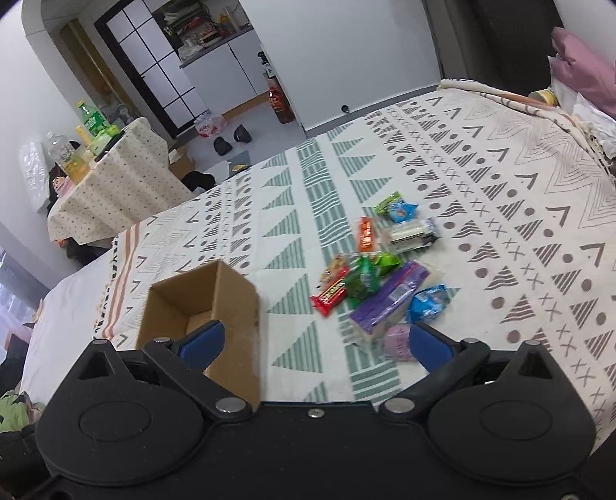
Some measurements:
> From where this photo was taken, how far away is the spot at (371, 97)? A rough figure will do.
The camera is 150 cm from the spot at (371, 97).
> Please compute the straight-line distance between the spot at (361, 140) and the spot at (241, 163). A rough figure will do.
Approximately 137 cm.
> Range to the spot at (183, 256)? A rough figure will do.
That's 61 cm.
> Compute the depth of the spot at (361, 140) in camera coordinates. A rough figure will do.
Estimated at 59 cm.
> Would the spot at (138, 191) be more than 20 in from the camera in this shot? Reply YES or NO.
YES.
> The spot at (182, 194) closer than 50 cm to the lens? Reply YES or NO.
NO.
